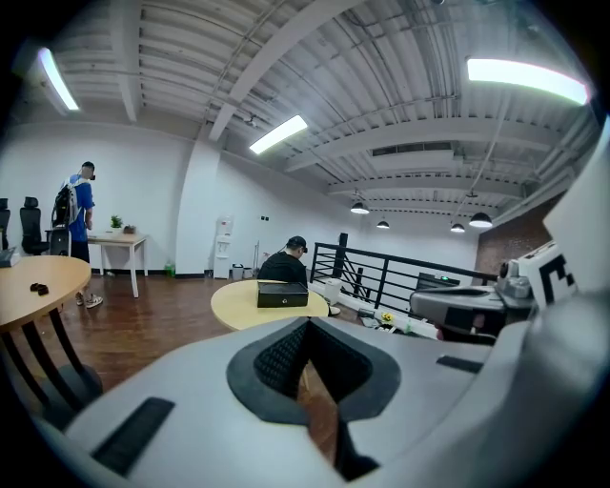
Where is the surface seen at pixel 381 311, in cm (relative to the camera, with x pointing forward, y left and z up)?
(193.2, -113.0, -99.3)

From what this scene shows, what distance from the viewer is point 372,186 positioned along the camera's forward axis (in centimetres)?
363.2

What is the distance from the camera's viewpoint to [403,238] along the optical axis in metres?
5.297

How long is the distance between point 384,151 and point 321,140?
3.951 ft

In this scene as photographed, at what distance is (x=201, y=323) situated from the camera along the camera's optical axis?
49.02 inches

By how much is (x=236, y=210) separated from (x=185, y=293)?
1.904 metres

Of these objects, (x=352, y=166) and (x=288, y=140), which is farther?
(x=352, y=166)

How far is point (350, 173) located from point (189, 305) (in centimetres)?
443.3

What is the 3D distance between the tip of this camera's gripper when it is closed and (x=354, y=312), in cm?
234.1

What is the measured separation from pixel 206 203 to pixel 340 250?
263.6 cm

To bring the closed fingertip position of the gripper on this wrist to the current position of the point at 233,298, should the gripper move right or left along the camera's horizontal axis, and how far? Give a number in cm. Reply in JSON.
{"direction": "left", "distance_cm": 37.1}

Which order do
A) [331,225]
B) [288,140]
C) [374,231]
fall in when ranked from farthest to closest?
[374,231] → [331,225] → [288,140]

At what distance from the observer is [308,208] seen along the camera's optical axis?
14.151 feet

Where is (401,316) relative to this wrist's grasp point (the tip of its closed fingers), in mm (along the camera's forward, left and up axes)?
(1593, -1329, -955)

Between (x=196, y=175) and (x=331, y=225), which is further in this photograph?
(x=331, y=225)

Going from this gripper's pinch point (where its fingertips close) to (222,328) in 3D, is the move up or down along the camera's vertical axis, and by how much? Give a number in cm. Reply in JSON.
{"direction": "down", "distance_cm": 82.3}

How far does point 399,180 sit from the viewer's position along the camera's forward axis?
3.152 metres

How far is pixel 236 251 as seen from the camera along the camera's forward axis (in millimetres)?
2994

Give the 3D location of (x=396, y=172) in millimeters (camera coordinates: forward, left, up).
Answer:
(2804, -2045, 1673)

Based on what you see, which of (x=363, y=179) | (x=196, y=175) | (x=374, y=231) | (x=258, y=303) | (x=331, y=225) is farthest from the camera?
(x=374, y=231)

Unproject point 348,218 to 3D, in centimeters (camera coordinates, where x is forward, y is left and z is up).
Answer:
(592.0, -175.3, 114.0)

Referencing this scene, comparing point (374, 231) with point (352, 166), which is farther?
point (374, 231)

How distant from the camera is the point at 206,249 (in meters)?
2.438

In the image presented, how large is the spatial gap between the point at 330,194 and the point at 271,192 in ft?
6.954

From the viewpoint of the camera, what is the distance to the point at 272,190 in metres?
3.408

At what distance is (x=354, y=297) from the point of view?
7.837ft

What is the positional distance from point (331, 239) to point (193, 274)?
428.2 cm
